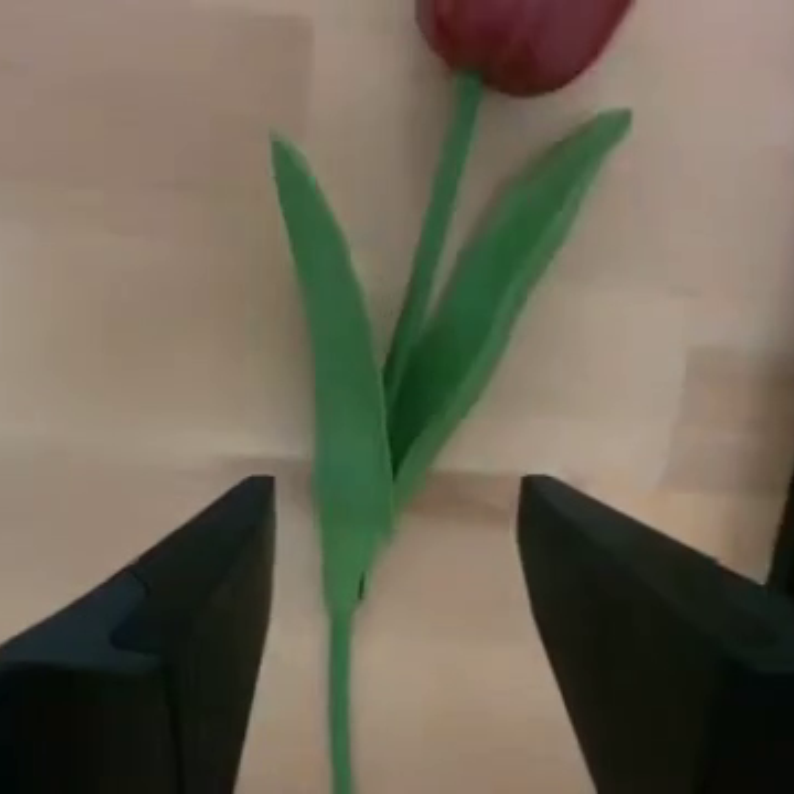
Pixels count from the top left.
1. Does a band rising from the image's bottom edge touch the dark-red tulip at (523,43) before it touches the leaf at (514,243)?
No.
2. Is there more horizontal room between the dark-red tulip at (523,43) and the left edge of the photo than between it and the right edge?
Yes.
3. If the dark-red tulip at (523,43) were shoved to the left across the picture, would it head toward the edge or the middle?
The middle.
